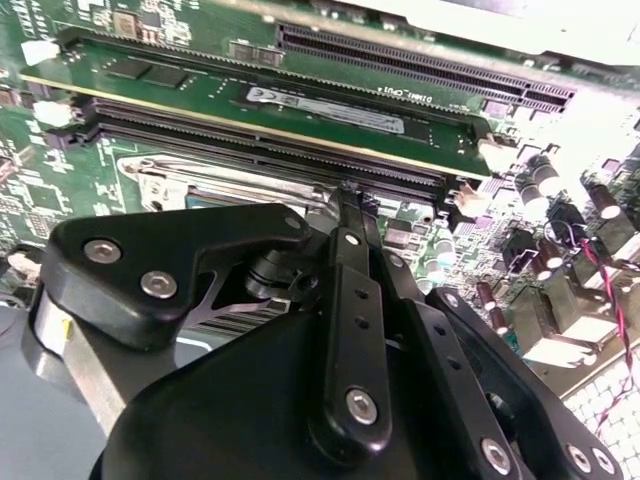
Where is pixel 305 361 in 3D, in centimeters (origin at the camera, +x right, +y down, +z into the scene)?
(-0.2, 2.4, 7.6)

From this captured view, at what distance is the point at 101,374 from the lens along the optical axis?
2.57 inches

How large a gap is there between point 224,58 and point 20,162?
110mm

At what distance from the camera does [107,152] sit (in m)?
0.16

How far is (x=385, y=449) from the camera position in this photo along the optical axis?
65 millimetres

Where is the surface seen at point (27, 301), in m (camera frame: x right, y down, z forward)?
(-0.172, 0.038, 0.233)

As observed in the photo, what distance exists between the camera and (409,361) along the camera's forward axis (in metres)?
0.09

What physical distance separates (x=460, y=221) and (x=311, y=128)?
0.07 meters

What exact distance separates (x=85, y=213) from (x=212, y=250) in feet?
0.44

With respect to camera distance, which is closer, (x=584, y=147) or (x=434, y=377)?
(x=434, y=377)

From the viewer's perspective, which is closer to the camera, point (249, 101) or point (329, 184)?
point (249, 101)

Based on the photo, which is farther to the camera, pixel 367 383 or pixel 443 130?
pixel 443 130

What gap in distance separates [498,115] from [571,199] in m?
0.05

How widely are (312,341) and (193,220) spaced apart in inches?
1.57

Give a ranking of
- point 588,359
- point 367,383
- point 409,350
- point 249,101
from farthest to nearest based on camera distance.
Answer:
1. point 588,359
2. point 249,101
3. point 409,350
4. point 367,383

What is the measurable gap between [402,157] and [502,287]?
0.11 meters

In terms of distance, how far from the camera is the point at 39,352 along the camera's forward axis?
79 millimetres

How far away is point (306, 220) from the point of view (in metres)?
0.13

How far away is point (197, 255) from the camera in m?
0.08

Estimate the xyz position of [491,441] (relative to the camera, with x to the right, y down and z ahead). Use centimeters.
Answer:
(2.9, 3.4, 6.6)

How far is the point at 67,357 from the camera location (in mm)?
74

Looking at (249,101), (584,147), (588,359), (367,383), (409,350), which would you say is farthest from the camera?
(588,359)

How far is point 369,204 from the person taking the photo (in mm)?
155
